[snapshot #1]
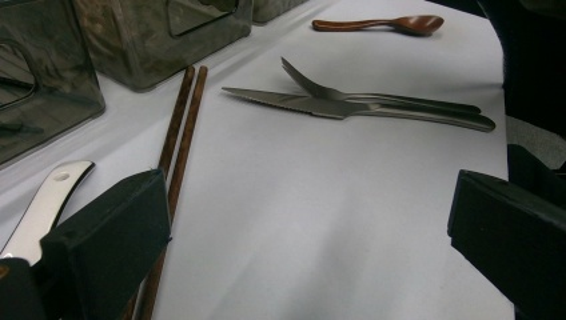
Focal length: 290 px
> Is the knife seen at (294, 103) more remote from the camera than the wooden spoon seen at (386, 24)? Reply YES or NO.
NO
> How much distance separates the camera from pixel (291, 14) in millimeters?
It's 358 millimetres away.
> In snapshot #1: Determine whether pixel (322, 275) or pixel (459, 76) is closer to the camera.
Pixel (322, 275), I think.
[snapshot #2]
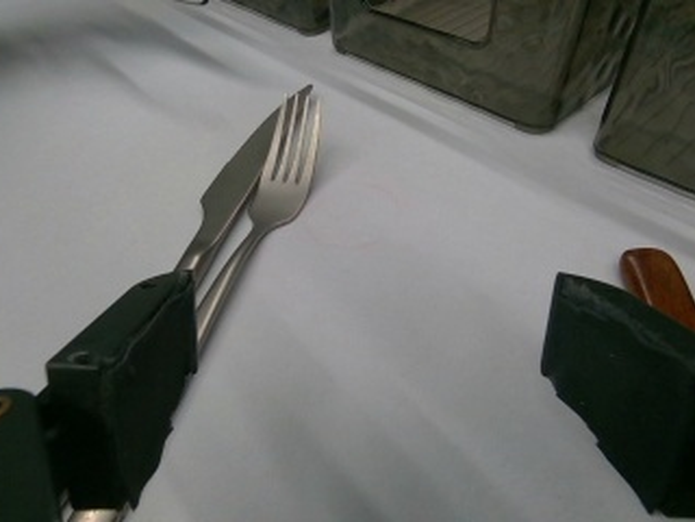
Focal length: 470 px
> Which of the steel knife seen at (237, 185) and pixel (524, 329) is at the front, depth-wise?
I'd say pixel (524, 329).
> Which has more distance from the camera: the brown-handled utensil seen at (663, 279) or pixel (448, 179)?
It's pixel (448, 179).
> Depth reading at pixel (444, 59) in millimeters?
Approximately 232 millimetres.
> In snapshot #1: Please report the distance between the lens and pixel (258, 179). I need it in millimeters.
Roughly 179 millimetres.
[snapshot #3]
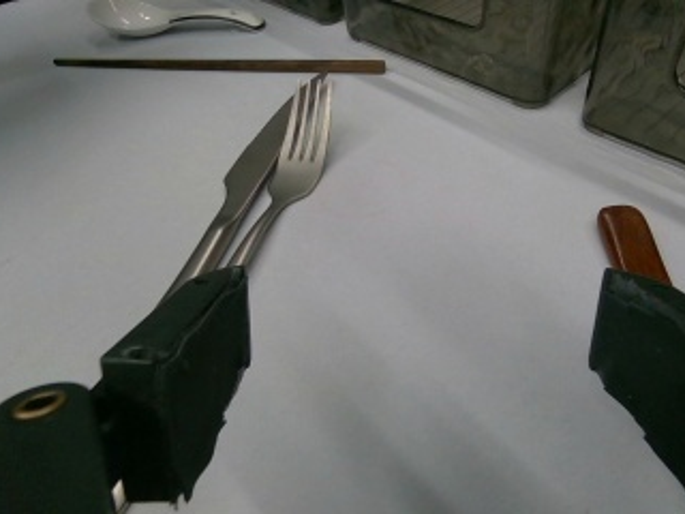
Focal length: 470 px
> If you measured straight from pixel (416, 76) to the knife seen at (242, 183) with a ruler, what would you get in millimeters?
It's about 120 millimetres.
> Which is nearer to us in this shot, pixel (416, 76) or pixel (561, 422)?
Pixel (561, 422) is in front.
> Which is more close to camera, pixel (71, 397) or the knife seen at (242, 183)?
It's pixel (71, 397).
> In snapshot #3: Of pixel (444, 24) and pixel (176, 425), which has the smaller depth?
The nearer one is pixel (176, 425).
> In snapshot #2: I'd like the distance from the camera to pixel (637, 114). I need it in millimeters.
Roughly 182 millimetres from the viewpoint.
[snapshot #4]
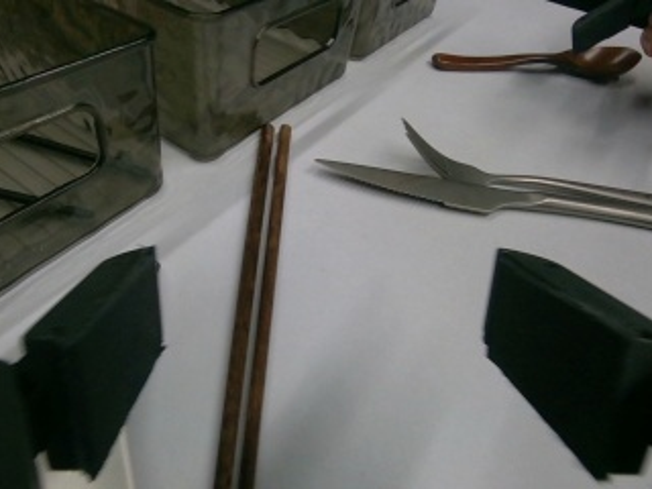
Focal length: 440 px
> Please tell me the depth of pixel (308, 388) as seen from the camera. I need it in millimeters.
Approximately 164 millimetres.
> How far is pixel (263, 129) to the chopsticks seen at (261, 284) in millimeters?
Best guess: 107 millimetres.
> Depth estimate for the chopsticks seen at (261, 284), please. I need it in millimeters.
Roughly 189 millimetres from the viewpoint.
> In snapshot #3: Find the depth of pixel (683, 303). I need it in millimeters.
It's 74 millimetres away.
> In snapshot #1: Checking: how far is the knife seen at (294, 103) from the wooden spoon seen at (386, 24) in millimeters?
Around 222 millimetres, point to point.
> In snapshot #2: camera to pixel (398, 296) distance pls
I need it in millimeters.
Roughly 164 millimetres from the viewpoint.
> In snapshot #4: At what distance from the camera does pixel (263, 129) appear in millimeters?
255 millimetres, roughly.
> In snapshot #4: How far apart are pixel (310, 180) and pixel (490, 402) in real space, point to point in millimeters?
Around 136 millimetres, point to point.
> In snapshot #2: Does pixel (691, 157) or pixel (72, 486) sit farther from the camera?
Pixel (691, 157), I'd say.
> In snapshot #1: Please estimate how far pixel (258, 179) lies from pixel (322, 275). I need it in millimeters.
Roughly 67 millimetres in a straight line.
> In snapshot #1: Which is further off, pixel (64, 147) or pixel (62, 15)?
Pixel (64, 147) is more distant.
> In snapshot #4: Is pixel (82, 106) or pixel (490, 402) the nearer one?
Pixel (82, 106) is closer to the camera.
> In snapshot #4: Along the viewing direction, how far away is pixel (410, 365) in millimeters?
Looks like 179 millimetres.
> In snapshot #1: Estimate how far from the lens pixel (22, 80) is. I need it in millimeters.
About 144 millimetres.
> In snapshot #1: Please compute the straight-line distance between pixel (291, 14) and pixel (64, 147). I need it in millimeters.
Somewhere around 291 millimetres.
